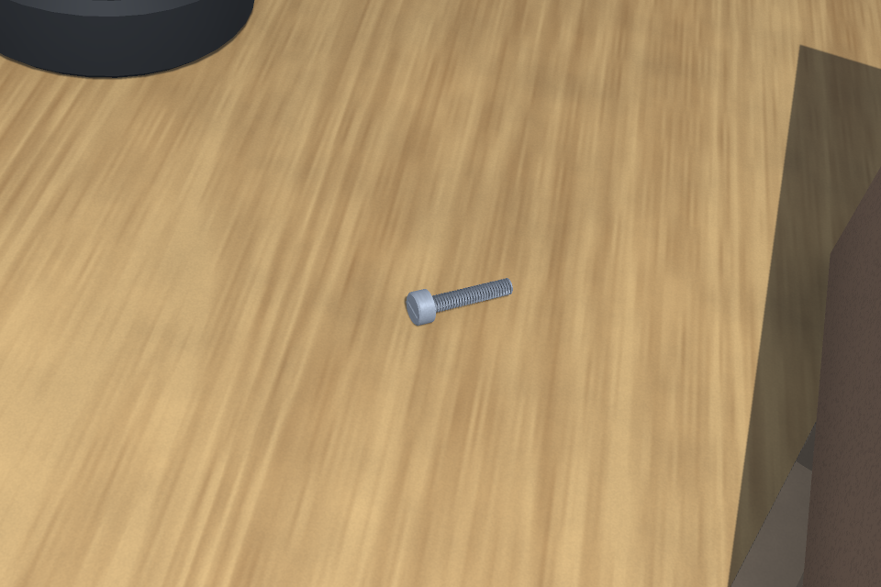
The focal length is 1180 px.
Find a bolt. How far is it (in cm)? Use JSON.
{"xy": [430, 304], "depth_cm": 38.5}
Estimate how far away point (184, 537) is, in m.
0.327
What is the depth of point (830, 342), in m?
0.403
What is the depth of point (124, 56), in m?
0.441
